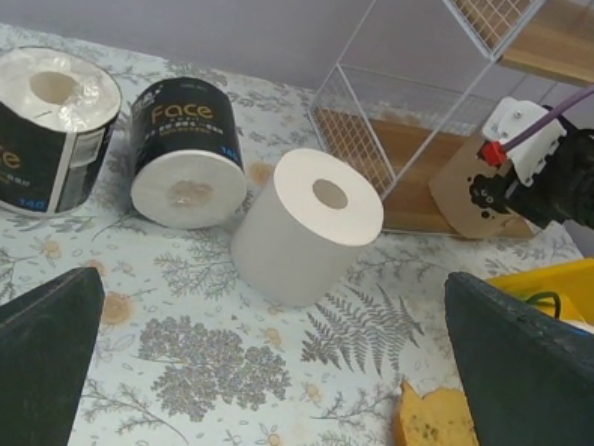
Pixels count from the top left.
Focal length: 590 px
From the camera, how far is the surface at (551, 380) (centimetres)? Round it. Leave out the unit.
9
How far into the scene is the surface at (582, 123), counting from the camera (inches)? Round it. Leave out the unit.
37
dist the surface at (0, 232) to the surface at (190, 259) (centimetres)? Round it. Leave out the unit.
16
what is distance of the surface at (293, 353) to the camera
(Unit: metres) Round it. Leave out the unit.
0.52
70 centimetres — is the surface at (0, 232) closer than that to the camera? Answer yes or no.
yes
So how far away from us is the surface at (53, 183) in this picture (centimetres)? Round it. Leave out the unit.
46
